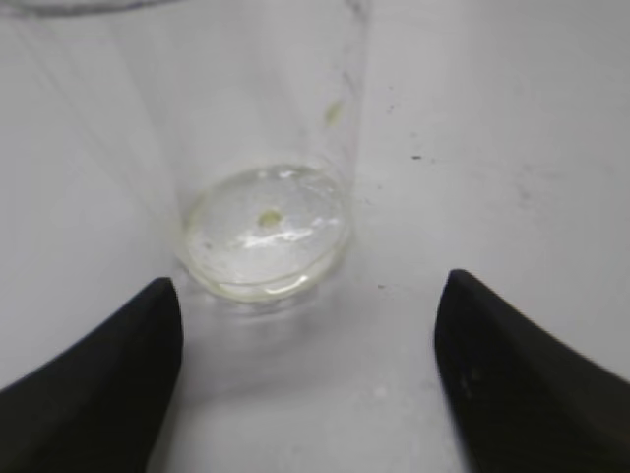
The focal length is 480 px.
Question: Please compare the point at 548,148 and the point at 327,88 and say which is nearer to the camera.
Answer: The point at 548,148.

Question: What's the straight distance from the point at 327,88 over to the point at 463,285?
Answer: 93 mm.

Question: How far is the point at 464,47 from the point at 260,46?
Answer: 80 mm.

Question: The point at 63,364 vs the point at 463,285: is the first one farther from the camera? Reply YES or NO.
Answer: NO.

